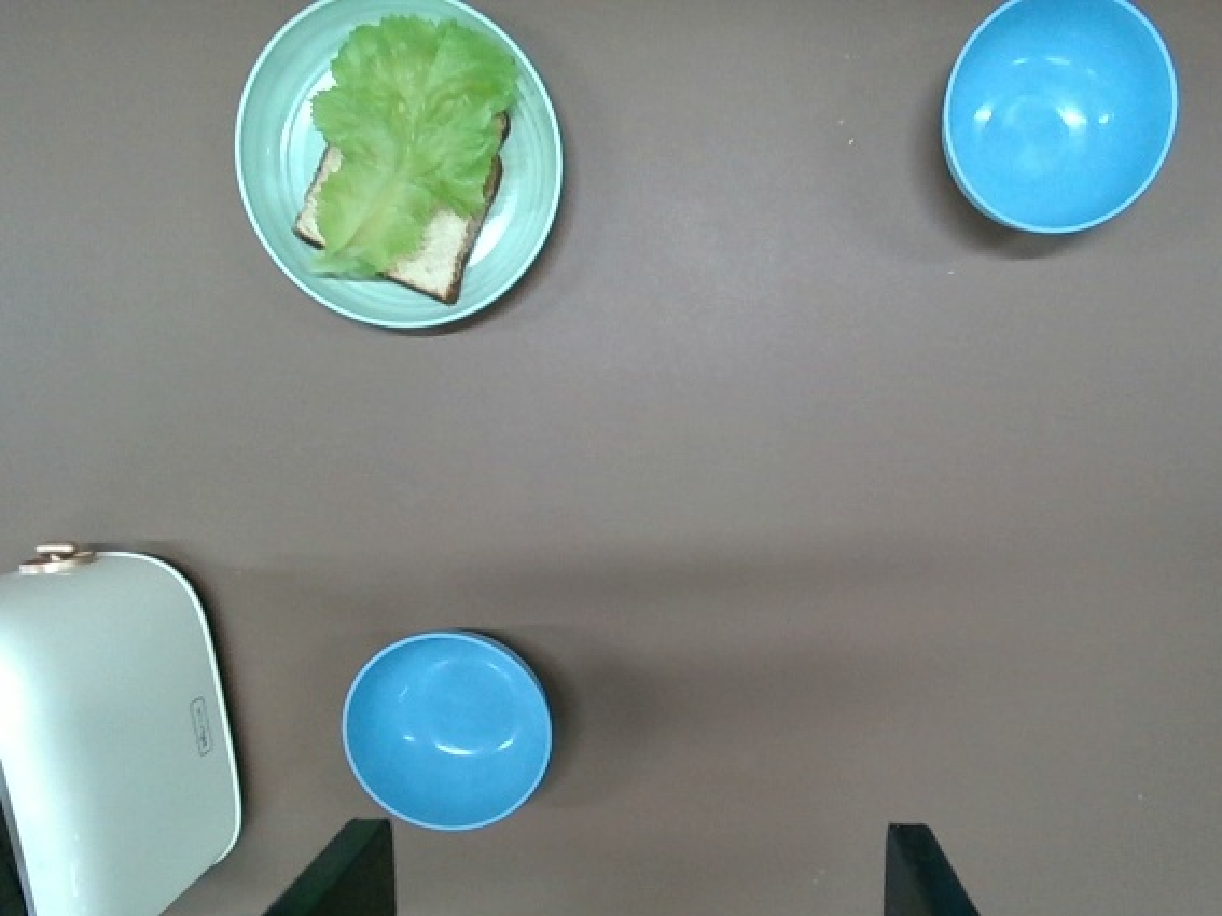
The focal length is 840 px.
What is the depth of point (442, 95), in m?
0.488
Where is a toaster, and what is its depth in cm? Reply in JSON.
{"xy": [117, 753], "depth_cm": 47.2}
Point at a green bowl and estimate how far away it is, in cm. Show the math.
Pixel: (281, 145)
Opposite edges: (235, 164), (561, 164)
Size in pixels = 561 - 235 = 326 px
True size: about 19.8 cm
Distance = focal length * true size / size in pixels = 840 * 19.8 / 326 = 51.0 cm
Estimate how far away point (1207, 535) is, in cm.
56.5
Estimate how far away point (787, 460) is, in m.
0.557
